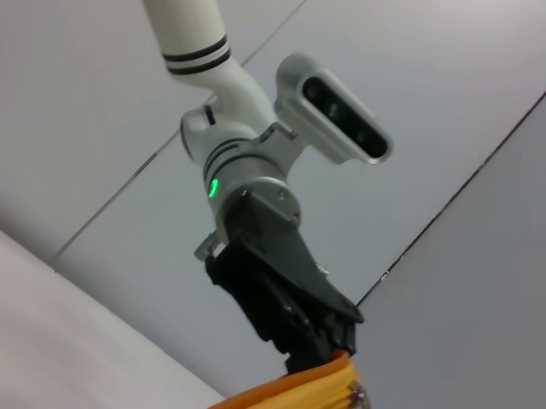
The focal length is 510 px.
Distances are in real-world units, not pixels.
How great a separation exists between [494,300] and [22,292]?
618 mm

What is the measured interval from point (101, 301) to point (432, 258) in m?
0.54

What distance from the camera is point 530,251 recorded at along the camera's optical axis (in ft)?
2.51

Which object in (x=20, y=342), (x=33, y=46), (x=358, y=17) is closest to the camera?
(x=20, y=342)

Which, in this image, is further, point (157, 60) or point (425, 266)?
point (425, 266)

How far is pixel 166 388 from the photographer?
0.66 m

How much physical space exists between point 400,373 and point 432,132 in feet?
1.30

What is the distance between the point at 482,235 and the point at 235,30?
0.50m

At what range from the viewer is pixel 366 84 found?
0.82m

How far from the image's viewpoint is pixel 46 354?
1.622 feet

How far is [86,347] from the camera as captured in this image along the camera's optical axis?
22.67 inches

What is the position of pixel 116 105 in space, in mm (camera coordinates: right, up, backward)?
(-223, 139, -716)

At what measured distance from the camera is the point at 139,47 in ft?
2.32

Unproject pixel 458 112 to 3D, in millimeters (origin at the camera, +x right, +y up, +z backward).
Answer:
(306, 160, -887)

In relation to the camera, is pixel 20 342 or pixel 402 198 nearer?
pixel 20 342

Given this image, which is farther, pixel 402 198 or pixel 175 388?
pixel 402 198

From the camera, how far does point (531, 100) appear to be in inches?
36.22

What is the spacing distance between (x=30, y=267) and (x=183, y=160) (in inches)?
9.82

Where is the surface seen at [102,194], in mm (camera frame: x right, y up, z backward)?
(-251, 16, -740)

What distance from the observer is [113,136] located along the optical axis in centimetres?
72.4

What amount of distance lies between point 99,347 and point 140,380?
63 millimetres

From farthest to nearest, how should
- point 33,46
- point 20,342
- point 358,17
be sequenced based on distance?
point 358,17 > point 33,46 > point 20,342

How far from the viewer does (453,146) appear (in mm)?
900
